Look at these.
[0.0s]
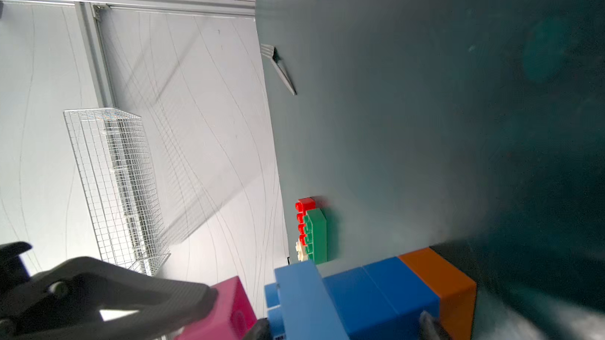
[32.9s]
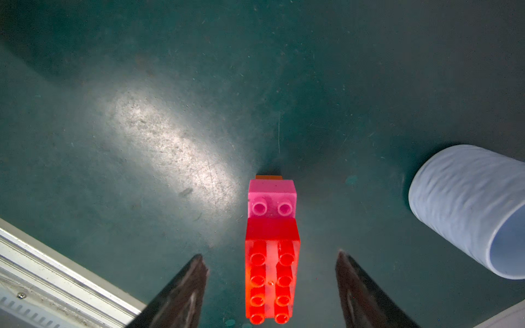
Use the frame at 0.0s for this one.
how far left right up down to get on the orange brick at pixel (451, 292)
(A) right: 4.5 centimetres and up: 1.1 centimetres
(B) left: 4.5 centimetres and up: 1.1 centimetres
A
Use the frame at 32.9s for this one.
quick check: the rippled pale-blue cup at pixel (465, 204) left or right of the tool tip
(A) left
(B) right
B
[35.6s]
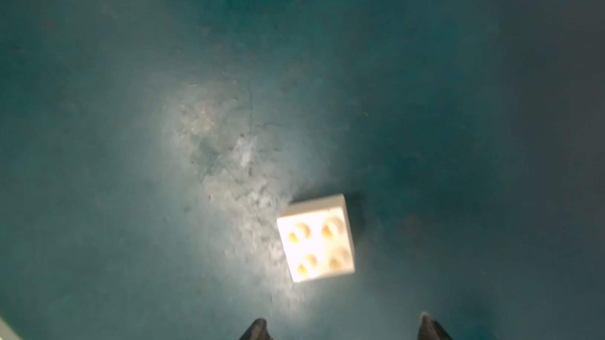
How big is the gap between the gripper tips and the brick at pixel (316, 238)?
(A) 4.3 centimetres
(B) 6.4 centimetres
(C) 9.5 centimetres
A
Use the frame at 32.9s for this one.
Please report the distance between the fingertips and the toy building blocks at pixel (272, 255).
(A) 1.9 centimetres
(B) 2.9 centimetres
A
